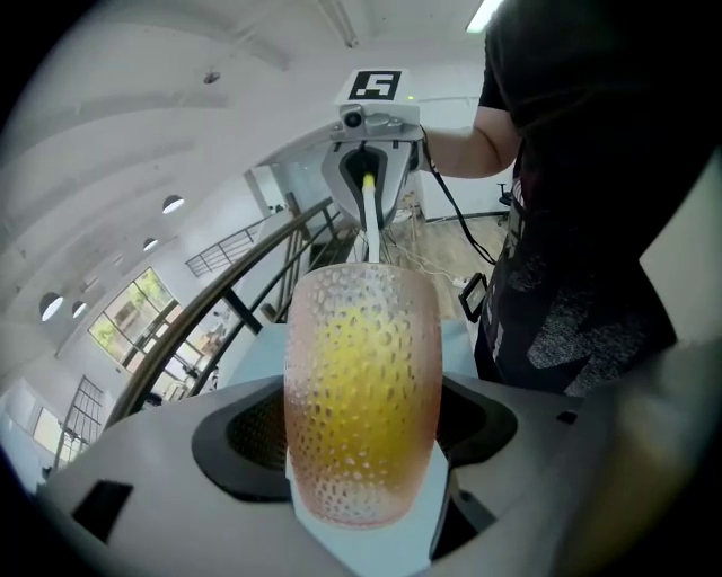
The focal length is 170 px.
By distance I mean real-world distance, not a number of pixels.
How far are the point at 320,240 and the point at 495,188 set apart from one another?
384.6cm

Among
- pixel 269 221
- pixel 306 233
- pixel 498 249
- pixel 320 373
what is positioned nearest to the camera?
pixel 320 373

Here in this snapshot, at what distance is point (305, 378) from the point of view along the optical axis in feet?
0.248

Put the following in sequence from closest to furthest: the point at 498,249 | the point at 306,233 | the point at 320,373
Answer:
the point at 320,373 → the point at 498,249 → the point at 306,233

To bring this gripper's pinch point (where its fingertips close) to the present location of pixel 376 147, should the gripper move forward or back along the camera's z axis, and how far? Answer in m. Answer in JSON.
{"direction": "forward", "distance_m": 0.044}

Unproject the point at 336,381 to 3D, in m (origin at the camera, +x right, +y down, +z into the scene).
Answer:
(-0.010, 0.041, 0.071)

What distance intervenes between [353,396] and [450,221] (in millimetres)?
3765

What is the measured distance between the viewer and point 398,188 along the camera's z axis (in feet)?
0.469

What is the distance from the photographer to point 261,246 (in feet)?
2.919

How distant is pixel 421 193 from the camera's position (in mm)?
3025

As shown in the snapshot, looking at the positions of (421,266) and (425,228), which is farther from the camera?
(425,228)

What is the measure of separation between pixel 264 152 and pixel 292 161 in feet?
5.001

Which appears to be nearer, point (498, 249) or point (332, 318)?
point (332, 318)

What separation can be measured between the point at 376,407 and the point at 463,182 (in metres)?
3.775

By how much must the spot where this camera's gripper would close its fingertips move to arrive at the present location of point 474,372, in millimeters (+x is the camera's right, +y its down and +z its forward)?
(279, 150, 240)

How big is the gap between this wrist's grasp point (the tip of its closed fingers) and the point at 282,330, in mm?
663

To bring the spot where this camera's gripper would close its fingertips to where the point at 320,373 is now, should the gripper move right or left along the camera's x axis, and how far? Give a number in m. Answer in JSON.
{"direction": "left", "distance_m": 0.025}

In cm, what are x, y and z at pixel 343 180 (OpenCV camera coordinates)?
(-1.5, -11.0, 15.3)

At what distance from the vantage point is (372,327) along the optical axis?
7.7cm

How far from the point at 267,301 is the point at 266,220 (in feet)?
5.013

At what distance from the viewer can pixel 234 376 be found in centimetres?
53.4

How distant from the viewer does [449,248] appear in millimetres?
2296

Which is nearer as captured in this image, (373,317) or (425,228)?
(373,317)

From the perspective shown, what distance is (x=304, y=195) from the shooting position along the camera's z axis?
4534mm

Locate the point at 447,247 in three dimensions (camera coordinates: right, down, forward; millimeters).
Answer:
(1330, -648, 2342)

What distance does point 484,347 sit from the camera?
30.8 cm

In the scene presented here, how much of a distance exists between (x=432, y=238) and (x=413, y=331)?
298.6 centimetres
